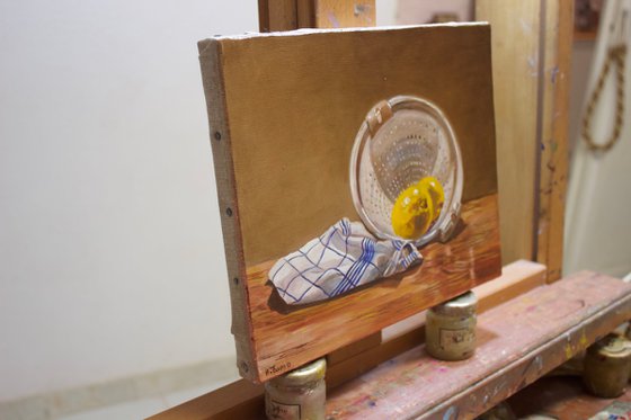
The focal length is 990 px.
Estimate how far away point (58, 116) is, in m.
1.369
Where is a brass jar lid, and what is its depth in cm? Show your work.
Position in the image: (303, 374)
Edge pixels: (274, 384), (326, 366)
Span in the image = sqrt((326 - 274)**2 + (384 - 366)**2) = 55 px
Actual span ~ 5.2 cm
Depth = focal length * actual span / span in the image = 990 * 5.2 / 55 = 93.6 cm
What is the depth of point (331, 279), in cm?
95.3
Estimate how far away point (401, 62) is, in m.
0.989
